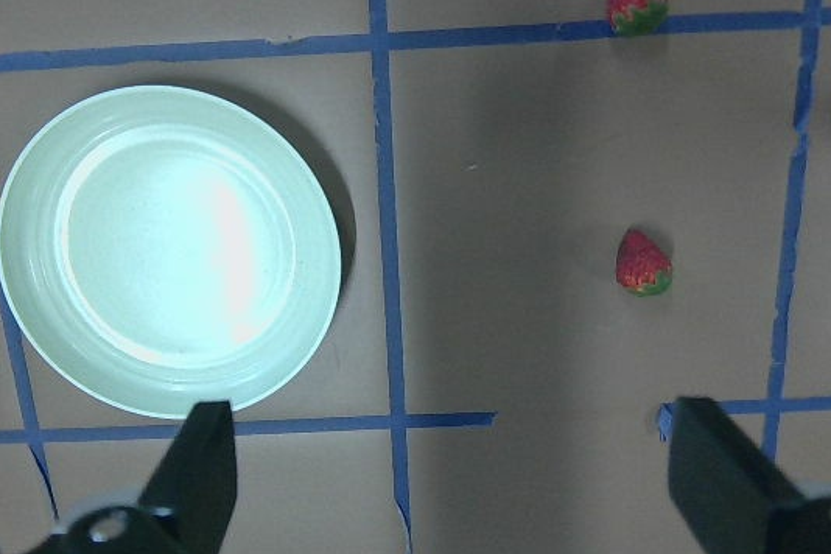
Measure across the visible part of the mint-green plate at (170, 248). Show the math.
Actual span ≈ 19.5 cm
Opposite edges: (1, 276), (333, 224)
Apparent span = √((333 - 1)² + (276 - 224)²) = 336 px
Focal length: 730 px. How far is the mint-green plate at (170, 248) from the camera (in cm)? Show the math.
Distance = focal length · actual span / apparent span = 730 · 19.5 / 336 = 42.4 cm
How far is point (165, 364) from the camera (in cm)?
45.0
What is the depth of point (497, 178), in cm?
42.6
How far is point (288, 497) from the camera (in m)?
0.49
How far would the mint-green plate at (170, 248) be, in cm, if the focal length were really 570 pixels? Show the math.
Distance = focal length · actual span / apparent span = 570 · 19.5 / 336 = 33.1 cm
